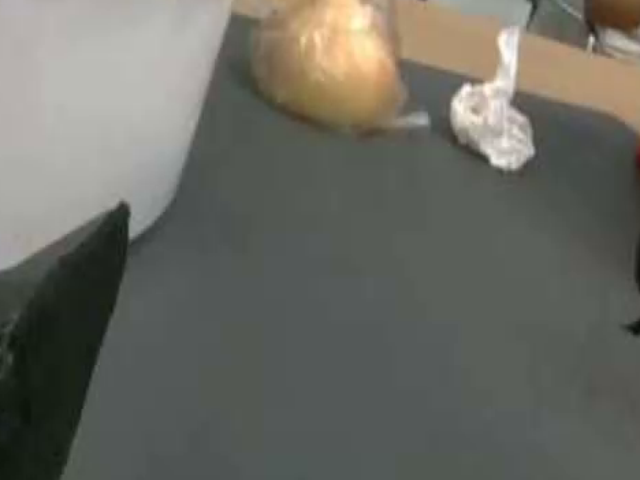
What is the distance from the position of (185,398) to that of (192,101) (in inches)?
3.30

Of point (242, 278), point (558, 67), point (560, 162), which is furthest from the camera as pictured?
point (558, 67)

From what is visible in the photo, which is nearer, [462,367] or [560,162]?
[462,367]

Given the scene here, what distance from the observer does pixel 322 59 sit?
385 mm

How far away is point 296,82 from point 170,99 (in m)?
0.170

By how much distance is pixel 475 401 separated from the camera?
249mm

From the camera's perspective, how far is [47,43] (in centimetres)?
17.9

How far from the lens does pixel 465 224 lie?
36.2 centimetres

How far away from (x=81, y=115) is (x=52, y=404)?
11.4cm

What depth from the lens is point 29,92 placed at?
0.603 ft

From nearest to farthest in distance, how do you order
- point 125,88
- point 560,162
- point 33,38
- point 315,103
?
point 33,38, point 125,88, point 315,103, point 560,162

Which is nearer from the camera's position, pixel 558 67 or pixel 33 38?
pixel 33 38

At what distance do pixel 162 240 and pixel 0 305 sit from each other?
173 mm

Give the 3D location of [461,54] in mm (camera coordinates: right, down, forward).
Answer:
(143, -141, 670)

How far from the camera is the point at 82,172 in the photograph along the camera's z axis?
0.685 ft

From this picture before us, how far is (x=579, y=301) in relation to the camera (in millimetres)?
334

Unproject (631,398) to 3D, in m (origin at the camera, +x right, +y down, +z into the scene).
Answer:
(0.134, 0.051, 0.282)

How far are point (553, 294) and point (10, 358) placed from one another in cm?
29.0

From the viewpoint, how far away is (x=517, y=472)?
0.746 ft

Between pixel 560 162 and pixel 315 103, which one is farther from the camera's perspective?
pixel 560 162

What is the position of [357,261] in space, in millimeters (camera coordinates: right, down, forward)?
(17, 7, 298)

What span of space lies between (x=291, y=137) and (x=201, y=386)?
0.183 meters

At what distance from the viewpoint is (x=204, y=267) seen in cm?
26.0
